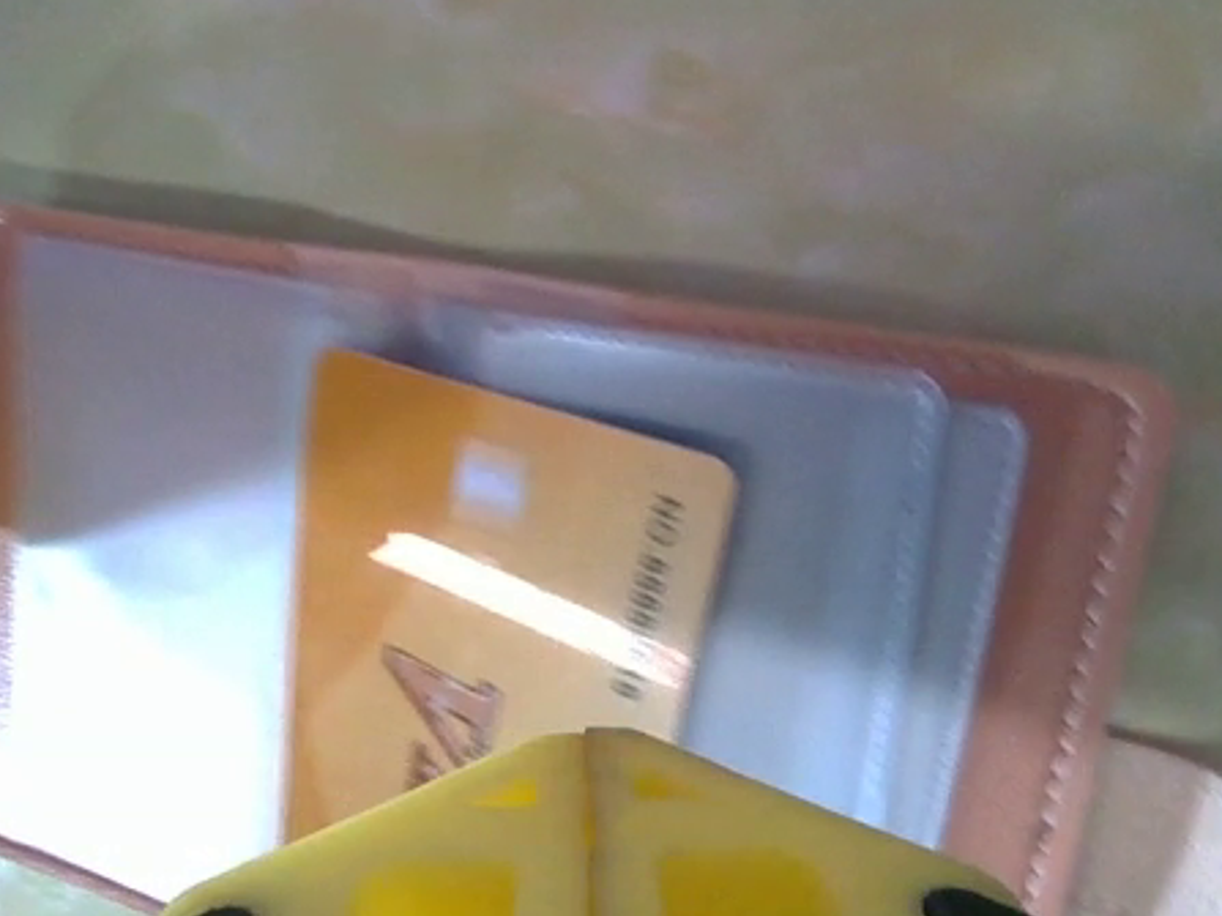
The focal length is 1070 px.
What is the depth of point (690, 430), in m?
0.127
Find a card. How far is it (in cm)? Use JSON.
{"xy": [512, 556], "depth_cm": 13.6}
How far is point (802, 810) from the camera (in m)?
0.074
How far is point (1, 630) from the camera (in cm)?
17.1
